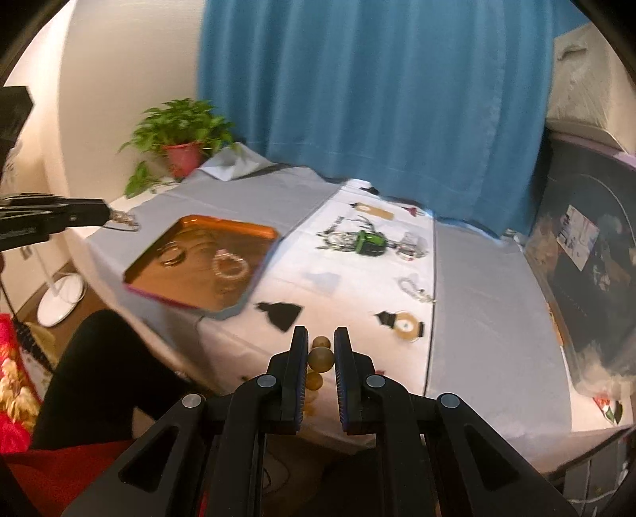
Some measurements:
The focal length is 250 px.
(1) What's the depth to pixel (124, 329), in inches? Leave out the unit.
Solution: 12.5
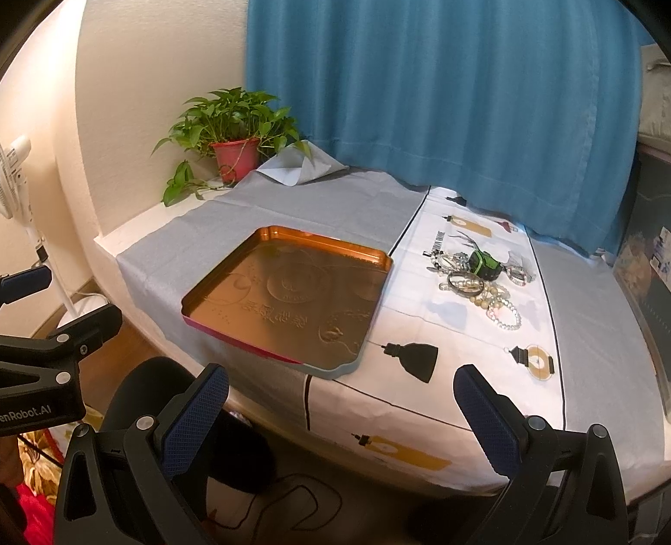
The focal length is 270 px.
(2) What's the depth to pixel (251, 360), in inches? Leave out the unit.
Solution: 11.7
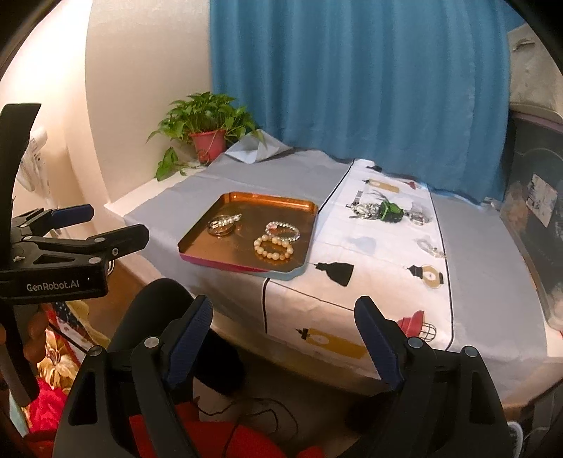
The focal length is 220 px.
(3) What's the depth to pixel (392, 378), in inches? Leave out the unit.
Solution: 2.4
